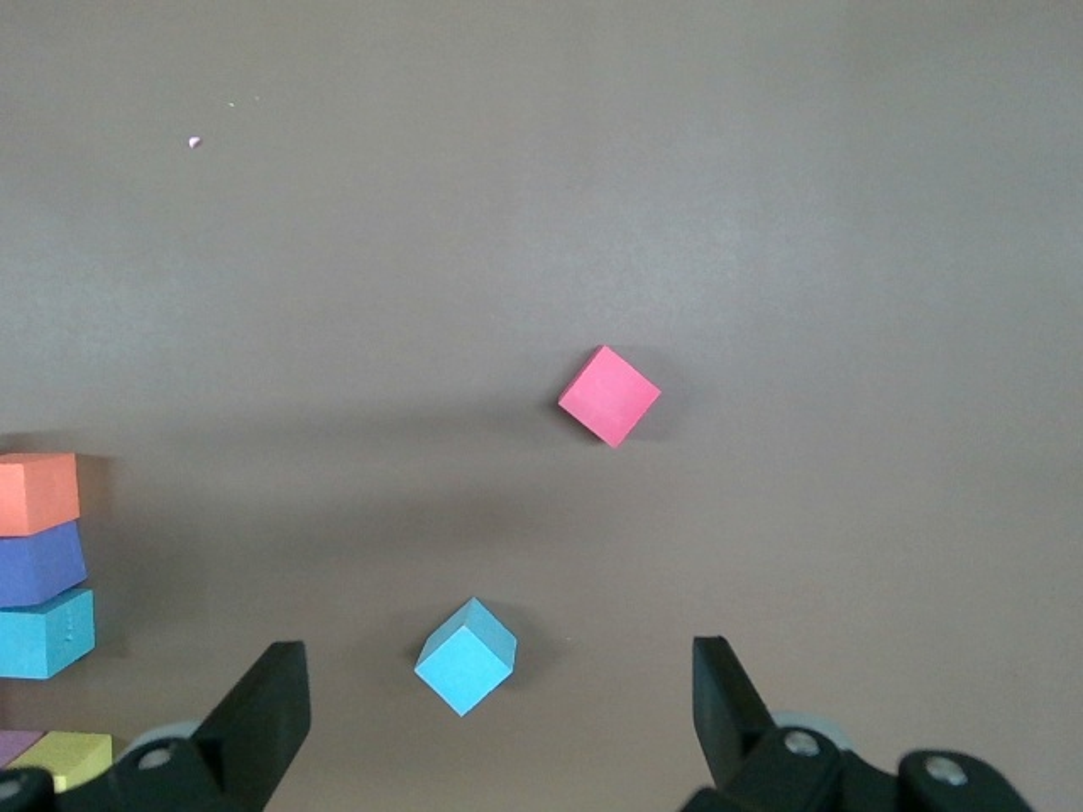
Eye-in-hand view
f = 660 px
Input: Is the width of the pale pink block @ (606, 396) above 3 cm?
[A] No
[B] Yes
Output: [B] Yes
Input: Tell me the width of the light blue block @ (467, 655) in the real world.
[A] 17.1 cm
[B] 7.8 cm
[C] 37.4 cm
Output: [B] 7.8 cm
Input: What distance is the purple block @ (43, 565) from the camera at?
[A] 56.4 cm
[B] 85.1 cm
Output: [A] 56.4 cm
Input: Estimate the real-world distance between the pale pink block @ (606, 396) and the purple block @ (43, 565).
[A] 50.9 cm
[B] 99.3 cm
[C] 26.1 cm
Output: [A] 50.9 cm
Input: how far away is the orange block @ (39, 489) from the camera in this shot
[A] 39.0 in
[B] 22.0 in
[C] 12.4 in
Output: [B] 22.0 in
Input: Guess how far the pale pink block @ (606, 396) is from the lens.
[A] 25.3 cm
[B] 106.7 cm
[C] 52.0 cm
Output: [C] 52.0 cm
